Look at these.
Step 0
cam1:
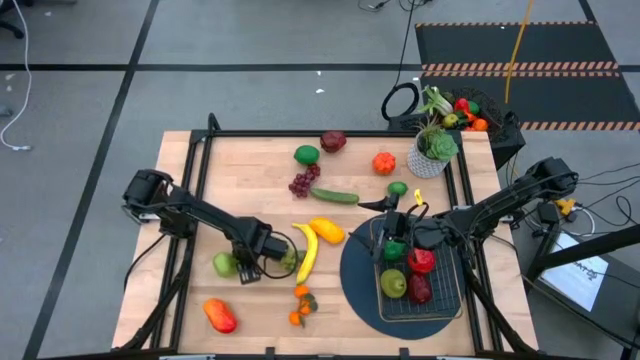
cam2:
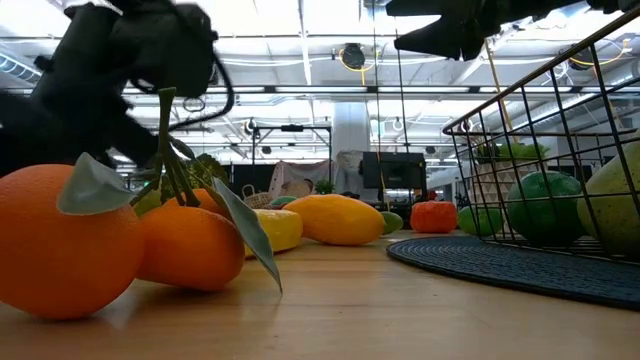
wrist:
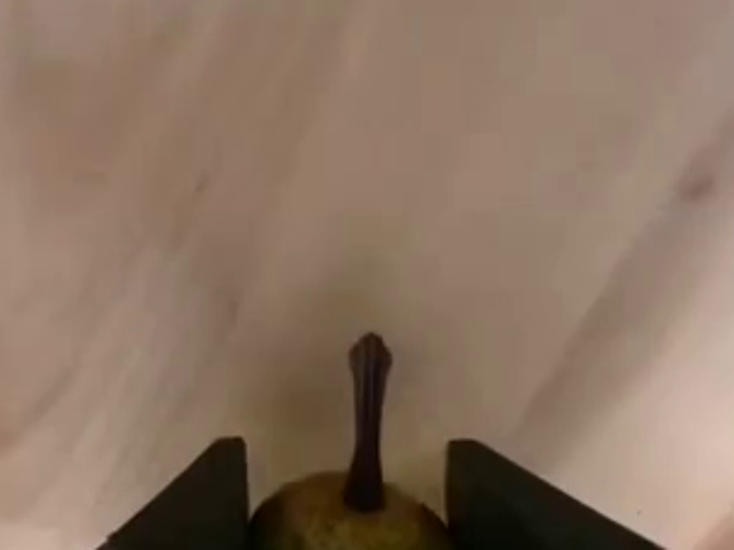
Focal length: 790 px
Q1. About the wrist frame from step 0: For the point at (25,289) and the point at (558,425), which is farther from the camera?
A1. the point at (558,425)

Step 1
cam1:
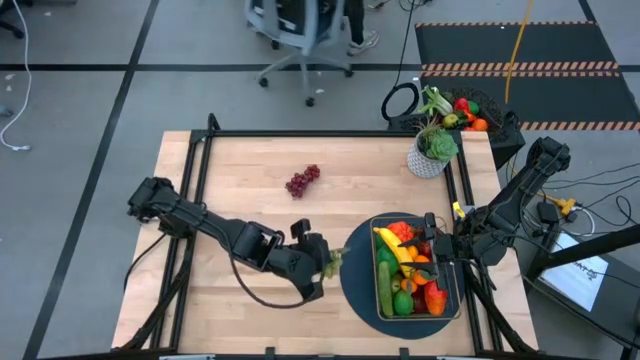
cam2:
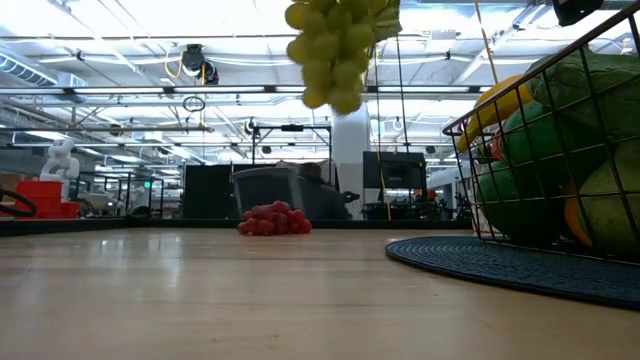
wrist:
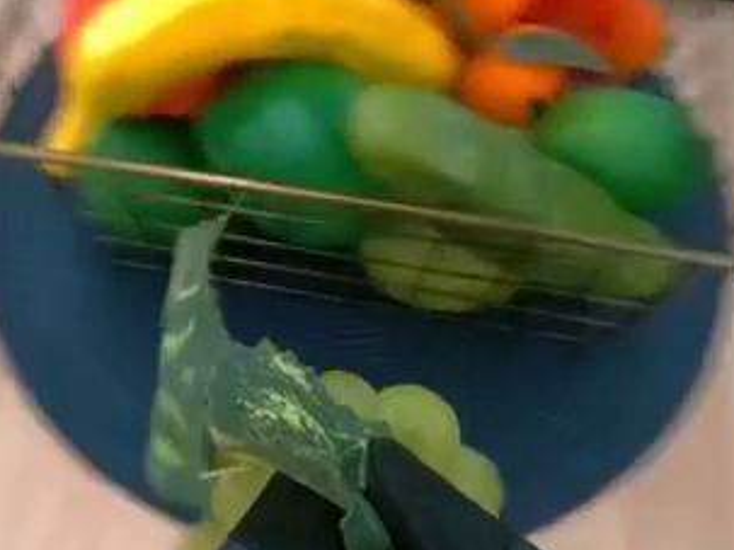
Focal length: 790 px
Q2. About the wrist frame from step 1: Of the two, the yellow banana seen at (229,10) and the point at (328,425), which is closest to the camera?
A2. the point at (328,425)

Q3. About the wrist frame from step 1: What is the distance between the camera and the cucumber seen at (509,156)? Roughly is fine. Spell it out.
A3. two hundred sixty-nine millimetres

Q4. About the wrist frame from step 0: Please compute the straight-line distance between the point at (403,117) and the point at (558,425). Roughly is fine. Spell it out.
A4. fifty-six millimetres

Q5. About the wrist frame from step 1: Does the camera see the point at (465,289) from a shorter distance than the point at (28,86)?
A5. yes

